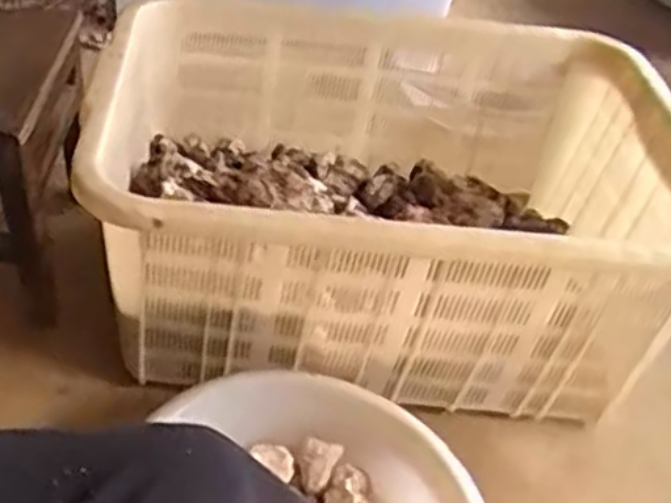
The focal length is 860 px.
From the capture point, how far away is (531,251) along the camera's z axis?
767mm

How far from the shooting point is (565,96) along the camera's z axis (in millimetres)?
1109

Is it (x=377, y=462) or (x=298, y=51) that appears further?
(x=298, y=51)

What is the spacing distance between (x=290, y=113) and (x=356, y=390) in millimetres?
418

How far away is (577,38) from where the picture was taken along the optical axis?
1067 millimetres

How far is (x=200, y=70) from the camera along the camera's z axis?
1081 millimetres

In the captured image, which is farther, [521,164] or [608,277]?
[521,164]

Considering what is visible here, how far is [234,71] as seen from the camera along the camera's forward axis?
1060 millimetres

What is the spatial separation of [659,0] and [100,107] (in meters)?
1.373

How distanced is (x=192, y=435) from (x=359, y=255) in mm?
379

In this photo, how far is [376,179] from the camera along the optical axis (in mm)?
1093

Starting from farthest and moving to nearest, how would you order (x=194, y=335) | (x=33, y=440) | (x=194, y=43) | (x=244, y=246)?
(x=194, y=43)
(x=194, y=335)
(x=244, y=246)
(x=33, y=440)

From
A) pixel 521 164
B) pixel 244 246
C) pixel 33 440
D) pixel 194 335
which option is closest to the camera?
pixel 33 440

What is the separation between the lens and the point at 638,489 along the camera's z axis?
94.4 centimetres

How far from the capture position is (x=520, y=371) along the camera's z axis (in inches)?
35.76

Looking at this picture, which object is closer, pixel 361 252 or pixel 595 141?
pixel 361 252

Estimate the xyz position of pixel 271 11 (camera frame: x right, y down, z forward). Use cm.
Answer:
(-7.5, -28.2, 99.6)

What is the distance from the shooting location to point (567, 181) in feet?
3.808

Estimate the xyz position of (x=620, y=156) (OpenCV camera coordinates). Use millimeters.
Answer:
(332, -113, 1065)

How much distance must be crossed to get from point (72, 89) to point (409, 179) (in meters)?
0.444

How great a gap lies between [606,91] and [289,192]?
1.343 ft

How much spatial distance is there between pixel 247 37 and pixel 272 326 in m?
0.379

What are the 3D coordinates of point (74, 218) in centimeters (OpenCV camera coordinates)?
(-34.0, -4.1, 109.6)
